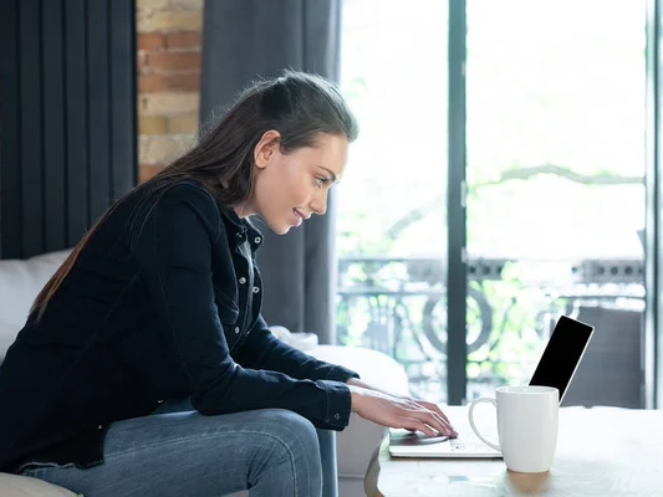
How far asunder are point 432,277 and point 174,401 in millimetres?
2430

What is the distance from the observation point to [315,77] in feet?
5.12

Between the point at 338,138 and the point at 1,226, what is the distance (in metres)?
2.31

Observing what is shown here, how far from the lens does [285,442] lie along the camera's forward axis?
1212 mm

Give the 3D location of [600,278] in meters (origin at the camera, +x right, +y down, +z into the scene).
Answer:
(1.16, 0.13, 3.85)

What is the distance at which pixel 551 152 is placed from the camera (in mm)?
3724

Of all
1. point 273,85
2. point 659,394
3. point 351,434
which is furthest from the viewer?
point 659,394

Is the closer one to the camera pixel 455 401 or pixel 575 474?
pixel 575 474

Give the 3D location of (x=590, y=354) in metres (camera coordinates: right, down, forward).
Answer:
(1.08, 0.44, 3.70)

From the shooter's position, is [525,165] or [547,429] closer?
[547,429]

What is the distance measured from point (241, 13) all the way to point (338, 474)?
1821 mm

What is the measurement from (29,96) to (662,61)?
237 cm

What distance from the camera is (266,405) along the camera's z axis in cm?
130

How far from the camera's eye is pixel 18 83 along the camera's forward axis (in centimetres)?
341

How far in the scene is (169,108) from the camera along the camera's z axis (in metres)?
3.45

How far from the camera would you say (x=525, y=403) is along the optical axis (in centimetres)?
116

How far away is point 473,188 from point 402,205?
0.98 ft

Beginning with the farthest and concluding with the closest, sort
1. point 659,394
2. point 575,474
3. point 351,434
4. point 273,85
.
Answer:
point 659,394 > point 351,434 > point 273,85 > point 575,474

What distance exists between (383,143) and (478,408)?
2.10 m

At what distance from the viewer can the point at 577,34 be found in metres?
3.71

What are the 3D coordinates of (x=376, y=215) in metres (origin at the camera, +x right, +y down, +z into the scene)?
(0.19, -0.14, 3.72)

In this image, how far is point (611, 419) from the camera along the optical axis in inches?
58.8

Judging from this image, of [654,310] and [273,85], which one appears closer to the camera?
[273,85]
